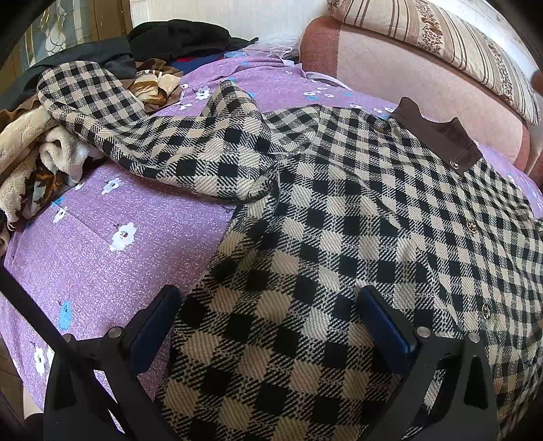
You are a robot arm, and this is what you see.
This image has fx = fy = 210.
Operator: Does the photo show a purple flowered bed cover? True or false?
Robot: true
Operator: Next, the distance between the brown collar @ (437,135) and point (317,57). Round it. Not visible? Then just say none.
Robot: 0.36 m
Operator: Is a pink padded headboard visible? True or false?
Robot: true
Operator: Looking at this photo, what's the depth of point (403,251)? Round it.
Robot: 0.11 m
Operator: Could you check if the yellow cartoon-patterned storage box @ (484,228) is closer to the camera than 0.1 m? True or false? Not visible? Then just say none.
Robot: none
